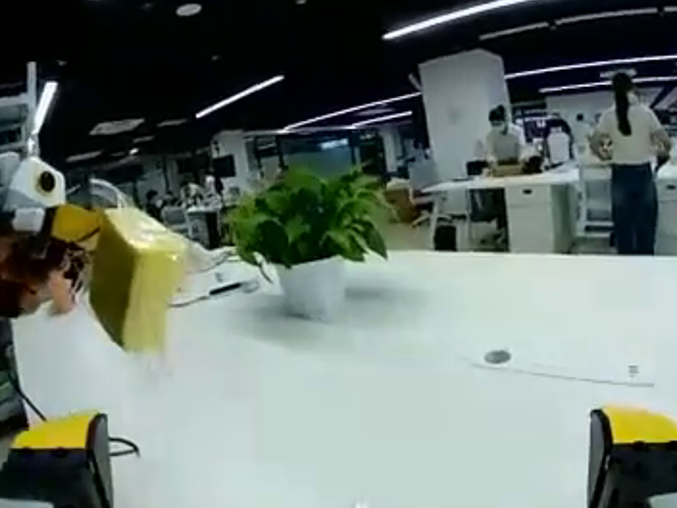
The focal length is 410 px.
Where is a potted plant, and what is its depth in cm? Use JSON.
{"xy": [310, 222], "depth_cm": 82.1}
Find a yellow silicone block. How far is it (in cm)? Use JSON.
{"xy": [139, 256], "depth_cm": 23.1}
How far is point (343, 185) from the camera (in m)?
0.853
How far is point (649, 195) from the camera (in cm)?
208.9
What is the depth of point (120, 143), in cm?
528.3
